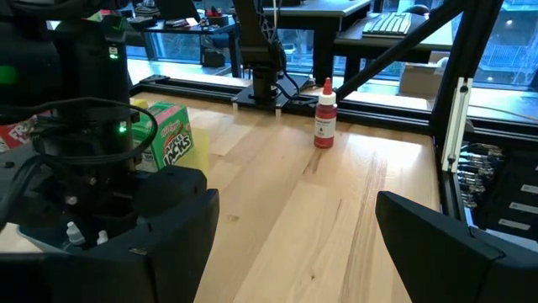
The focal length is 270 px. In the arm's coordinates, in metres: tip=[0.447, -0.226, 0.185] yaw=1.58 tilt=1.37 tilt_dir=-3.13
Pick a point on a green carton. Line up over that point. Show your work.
Green carton: at (172, 143)
Where the gripper would land: below the image
Gap right in the image ≈ -0.135 m
Gap up in the image ≈ 0.215 m
Image right, in the arm's axes = (cos(yaw), sin(yaw)) = (cos(1.58), sin(1.58)) = (-0.009, 1.000)
Image up, in the arm's axes = (-sin(yaw), cos(yaw)) = (-1.000, -0.009)
Move = gap right * image right + gap up * image up = -0.135 * (-0.009, 1.000) + 0.215 * (-1.000, -0.009) = (-0.214, -0.137) m
Target = tip + move = (0.447, -0.226) + (-0.214, -0.137) = (0.233, -0.363) m
Distance to move = sqrt((-0.214)^2 + (-0.137)^2) = 0.254 m
Lined up before the move (within 0.02 m)? 0.254 >= 0.02, so no
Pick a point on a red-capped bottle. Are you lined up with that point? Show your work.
Red-capped bottle: at (325, 108)
Where the gripper would land: below the image
Gap right in the image ≈ 0.077 m
Gap up in the image ≈ 0.334 m
Image right, in the arm's axes = (cos(yaw), sin(yaw)) = (cos(1.58), sin(1.58)) = (-0.009, 1.000)
Image up, in the arm's axes = (-sin(yaw), cos(yaw)) = (-1.000, -0.009)
Move = gap right * image right + gap up * image up = 0.077 * (-0.009, 1.000) + 0.334 * (-1.000, -0.009) = (-0.335, 0.074) m
Target = tip + move = (0.447, -0.226) + (-0.335, 0.074) = (0.112, -0.152) m
Distance to move = sqrt((-0.335)^2 + 0.074^2) = 0.343 m
Lined up (within 0.02 m)? 0.343 >= 0.02, so no
